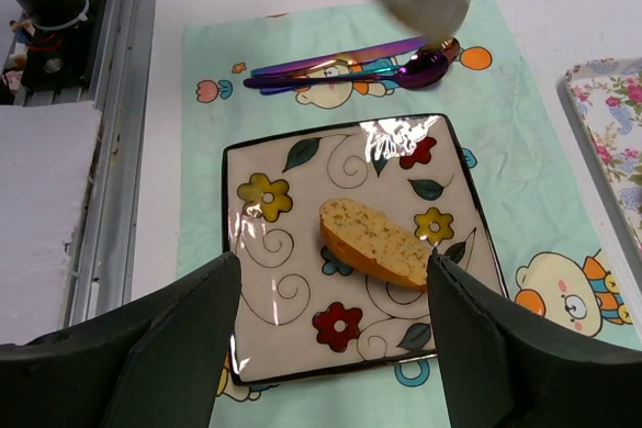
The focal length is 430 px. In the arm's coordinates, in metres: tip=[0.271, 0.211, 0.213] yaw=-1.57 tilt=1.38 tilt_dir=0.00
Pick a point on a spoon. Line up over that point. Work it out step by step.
Spoon: at (425, 69)
Going straight down, the gripper lands at: (344, 358)
Offset right in the picture ≈ 0.076 m
Offset up in the picture ≈ 0.273 m
Picture right, in the arm's axes = (cos(yaw), sin(yaw)) = (cos(-1.57), sin(-1.57)) = (0.001, -1.000)
Picture up, in the arm's axes = (-sin(yaw), cos(yaw)) = (1.000, 0.001)
Move = offset right × picture right + offset up × picture up = 0.076 × (0.001, -1.000) + 0.273 × (1.000, 0.001) = (0.273, -0.076) m
Goal = tip + move = (0.271, 0.211) + (0.273, -0.076) = (0.544, 0.135) m
Distance to move = √(0.273² + (-0.076)²) = 0.283 m
Lined up to begin with (within 0.02 m)? 0.283 ≥ 0.02, so no
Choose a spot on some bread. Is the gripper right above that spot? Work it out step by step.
Bread: at (362, 237)
Going straight down, the gripper lands at: (344, 358)
Offset right in the picture ≈ 0.013 m
Offset up in the picture ≈ 0.082 m
Picture right, in the arm's axes = (cos(yaw), sin(yaw)) = (cos(-1.57), sin(-1.57)) = (0.001, -1.000)
Picture up, in the arm's axes = (-sin(yaw), cos(yaw)) = (1.000, 0.001)
Move = offset right × picture right + offset up × picture up = 0.013 × (0.001, -1.000) + 0.082 × (1.000, 0.001) = (0.082, -0.013) m
Goal = tip + move = (0.271, 0.211) + (0.082, -0.013) = (0.353, 0.198) m
Distance to move = √(0.082² + (-0.013)²) = 0.083 m
Lined up (within 0.02 m)? 0.083 ≥ 0.02, so no
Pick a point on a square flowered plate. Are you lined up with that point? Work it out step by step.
Square flowered plate: at (313, 318)
Going straight down, the gripper lands at: (344, 358)
Offset right in the picture ≈ -0.025 m
Offset up in the picture ≈ 0.030 m
Picture right, in the arm's axes = (cos(yaw), sin(yaw)) = (cos(-1.57), sin(-1.57)) = (0.001, -1.000)
Picture up, in the arm's axes = (-sin(yaw), cos(yaw)) = (1.000, 0.001)
Move = offset right × picture right + offset up × picture up = -0.025 × (0.001, -1.000) + 0.030 × (1.000, 0.001) = (0.030, 0.025) m
Goal = tip + move = (0.271, 0.211) + (0.030, 0.025) = (0.301, 0.236) m
Distance to move = √(0.030² + 0.025²) = 0.039 m
Lined up (within 0.02 m)? 0.039 ≥ 0.02, so no
